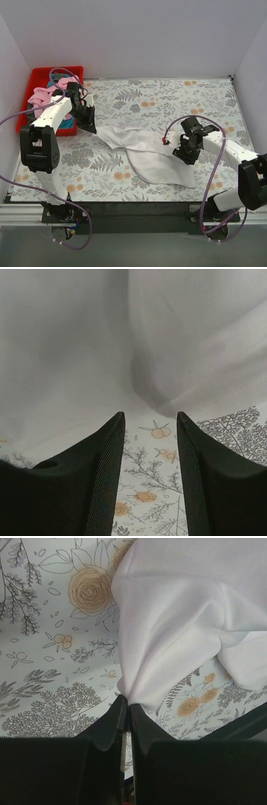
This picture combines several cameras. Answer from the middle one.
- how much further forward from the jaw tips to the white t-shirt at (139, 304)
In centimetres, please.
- 4.2 cm
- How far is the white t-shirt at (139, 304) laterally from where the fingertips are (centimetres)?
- left by 0.6 cm
